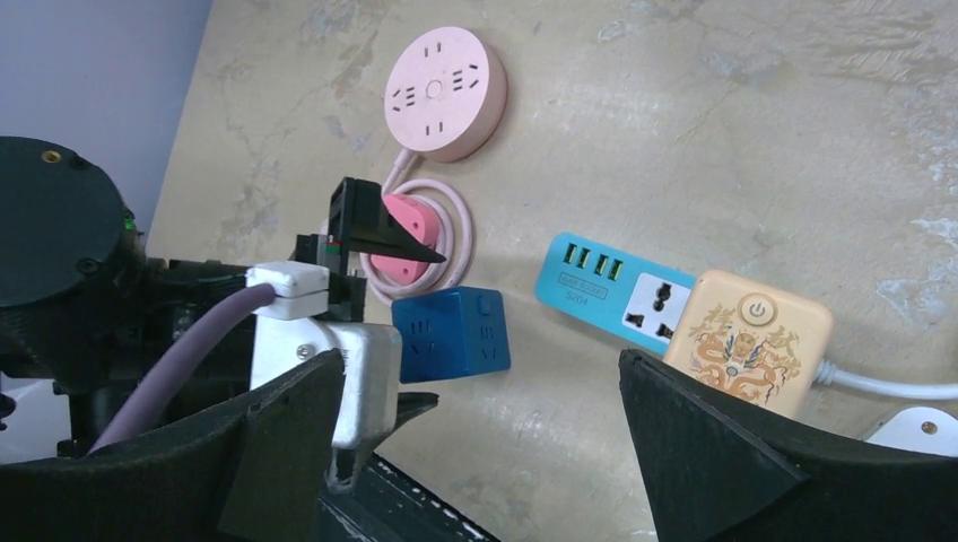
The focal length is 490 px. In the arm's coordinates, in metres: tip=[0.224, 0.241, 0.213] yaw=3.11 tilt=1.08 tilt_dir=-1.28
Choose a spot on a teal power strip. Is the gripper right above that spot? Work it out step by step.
Teal power strip: pixel (607, 287)
Spot straight below the gripper: (641, 363)
Error right in the image ≈ -0.010 m
Error up in the image ≈ 0.046 m
Image right, in the arm's axes = (cos(yaw), sin(yaw)) = (cos(3.11), sin(3.11)) = (-1.000, 0.032)
Image up, in the arm's axes = (-sin(yaw), cos(yaw)) = (-0.032, -1.000)
Move = error right · image right + error up · image up = -0.010 · (-1.000, 0.032) + 0.046 · (-0.032, -1.000) = (0.009, -0.046) m
Goal = tip + move = (0.224, 0.241) + (0.009, -0.046) = (0.233, 0.195) m
Distance to move = √(0.009² + (-0.046)²) = 0.047 m
Lined up (within 0.02 m)? 0.047 ≥ 0.02, so no
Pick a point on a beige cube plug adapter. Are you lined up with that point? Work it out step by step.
Beige cube plug adapter: pixel (752, 332)
Spot straight below the gripper: (641, 363)
Error right in the image ≈ 0.070 m
Error up in the image ≈ 0.012 m
Image right, in the arm's axes = (cos(yaw), sin(yaw)) = (cos(3.11), sin(3.11)) = (-1.000, 0.032)
Image up, in the arm's axes = (-sin(yaw), cos(yaw)) = (-0.032, -1.000)
Move = error right · image right + error up · image up = 0.070 · (-1.000, 0.032) + 0.012 · (-0.032, -1.000) = (-0.070, -0.010) m
Goal = tip + move = (0.224, 0.241) + (-0.070, -0.010) = (0.154, 0.231) m
Distance to move = √((-0.070)² + (-0.010)²) = 0.071 m
Lined up (within 0.02 m)? 0.071 ≥ 0.02, so no
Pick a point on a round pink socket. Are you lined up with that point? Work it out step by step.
Round pink socket: pixel (447, 78)
Spot straight below the gripper: (641, 363)
Error right in the image ≈ -0.123 m
Error up in the image ≈ 0.216 m
Image right, in the arm's axes = (cos(yaw), sin(yaw)) = (cos(3.11), sin(3.11)) = (-1.000, 0.032)
Image up, in the arm's axes = (-sin(yaw), cos(yaw)) = (-0.032, -1.000)
Move = error right · image right + error up · image up = -0.123 · (-1.000, 0.032) + 0.216 · (-0.032, -1.000) = (0.116, -0.220) m
Goal = tip + move = (0.224, 0.241) + (0.116, -0.220) = (0.340, 0.021) m
Distance to move = √(0.116² + (-0.220)²) = 0.249 m
Lined up (within 0.02 m)? 0.249 ≥ 0.02, so no
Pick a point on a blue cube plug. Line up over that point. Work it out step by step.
Blue cube plug: pixel (447, 321)
Spot straight below the gripper: (641, 363)
Error right in the image ≈ -0.106 m
Error up in the image ≈ 0.027 m
Image right, in the arm's axes = (cos(yaw), sin(yaw)) = (cos(3.11), sin(3.11)) = (-1.000, 0.032)
Image up, in the arm's axes = (-sin(yaw), cos(yaw)) = (-0.032, -1.000)
Move = error right · image right + error up · image up = -0.106 · (-1.000, 0.032) + 0.027 · (-0.032, -1.000) = (0.105, -0.030) m
Goal = tip + move = (0.224, 0.241) + (0.105, -0.030) = (0.329, 0.211) m
Distance to move = √(0.105² + (-0.030)²) = 0.109 m
Lined up before moving (within 0.02 m)? 0.109 ≥ 0.02, so no
